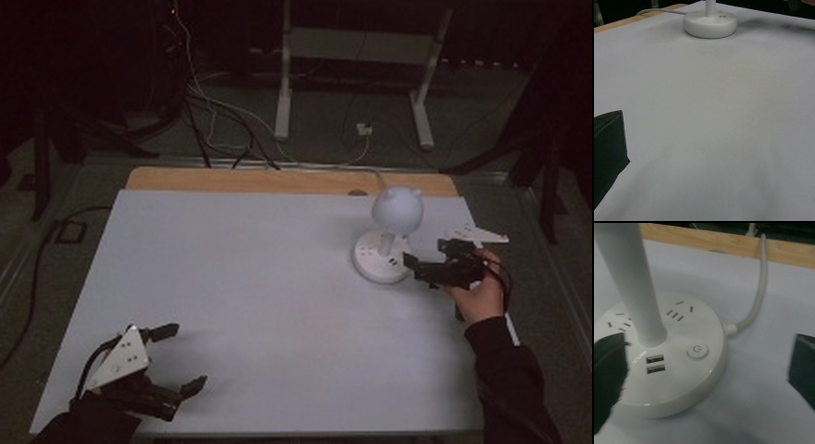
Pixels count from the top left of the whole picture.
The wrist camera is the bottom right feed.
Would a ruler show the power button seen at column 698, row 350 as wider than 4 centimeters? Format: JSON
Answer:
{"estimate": false}
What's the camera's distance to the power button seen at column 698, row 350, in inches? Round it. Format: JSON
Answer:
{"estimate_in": 6}
